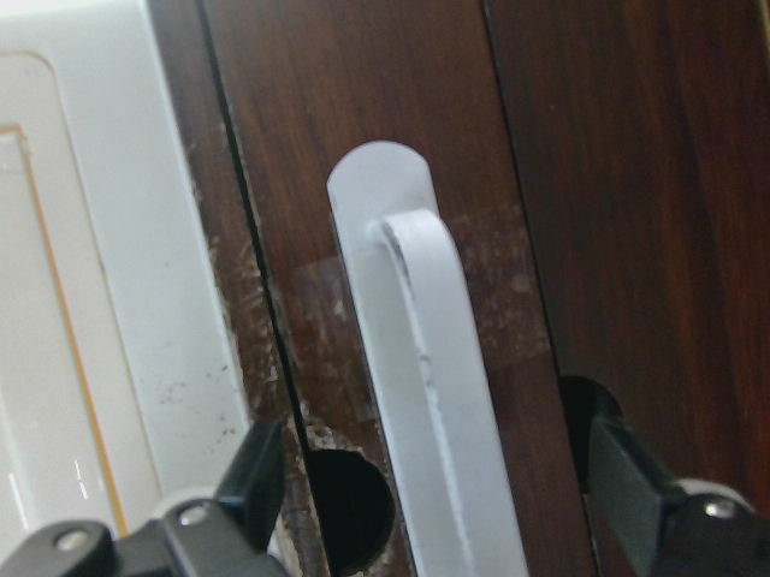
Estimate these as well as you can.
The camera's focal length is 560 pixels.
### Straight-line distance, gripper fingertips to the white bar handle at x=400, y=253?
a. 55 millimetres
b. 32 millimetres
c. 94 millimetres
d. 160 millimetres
a

